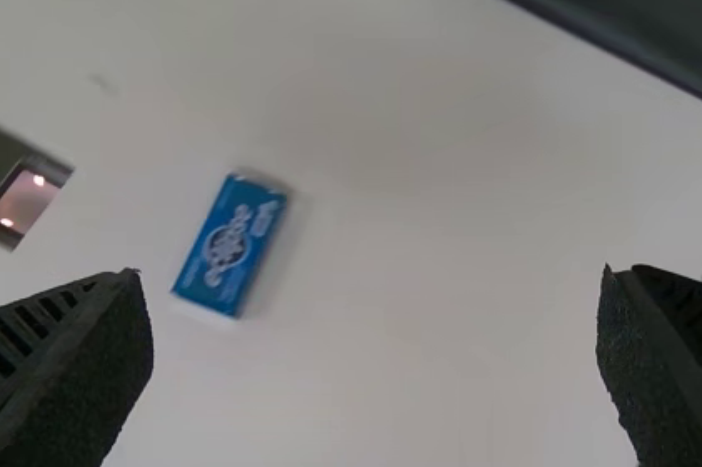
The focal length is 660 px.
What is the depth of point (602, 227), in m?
0.432
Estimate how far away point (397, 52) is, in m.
0.446
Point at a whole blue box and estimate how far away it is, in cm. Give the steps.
Position in the image: (247, 210)
Edge pixels: (204, 305), (257, 181)
Apparent span = √((257 − 204)² + (305 − 181)²) = 135 px
Actual span ≈ 7.9 cm
Depth = focal length × actual span ÷ apparent span = 660 × 7.9 ÷ 135 = 38.6 cm
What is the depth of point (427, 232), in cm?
41.4
